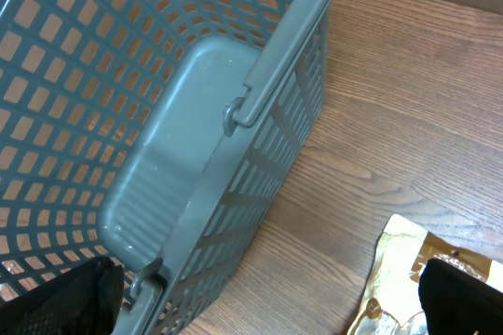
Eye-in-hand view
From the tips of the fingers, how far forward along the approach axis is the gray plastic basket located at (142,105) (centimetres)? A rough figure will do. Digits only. 36
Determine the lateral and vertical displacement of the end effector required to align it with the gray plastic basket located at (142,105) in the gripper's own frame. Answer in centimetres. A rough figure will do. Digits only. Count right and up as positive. (-18, -4)
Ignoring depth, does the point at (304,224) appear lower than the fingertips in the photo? no
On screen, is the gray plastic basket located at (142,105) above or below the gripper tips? above
